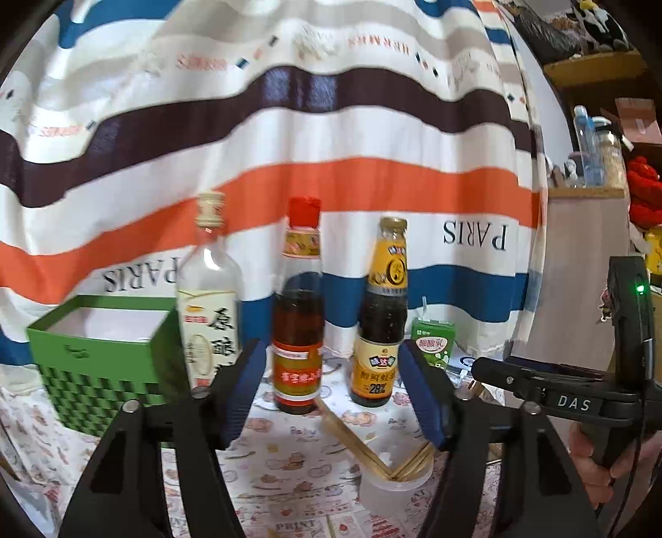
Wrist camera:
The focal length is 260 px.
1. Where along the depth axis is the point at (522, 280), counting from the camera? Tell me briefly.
Its depth is about 13.2 in.
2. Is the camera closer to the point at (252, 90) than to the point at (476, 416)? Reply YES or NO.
NO.
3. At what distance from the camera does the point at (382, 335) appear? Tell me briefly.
Roughly 11.3 in.
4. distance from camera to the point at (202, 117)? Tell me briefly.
Somewhere near 9.3 in.
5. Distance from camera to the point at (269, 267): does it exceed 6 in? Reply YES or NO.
YES.
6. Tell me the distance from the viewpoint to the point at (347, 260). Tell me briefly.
Somewhere near 11.7 in.
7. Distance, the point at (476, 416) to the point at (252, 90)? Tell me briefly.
Just about 13.4 in.
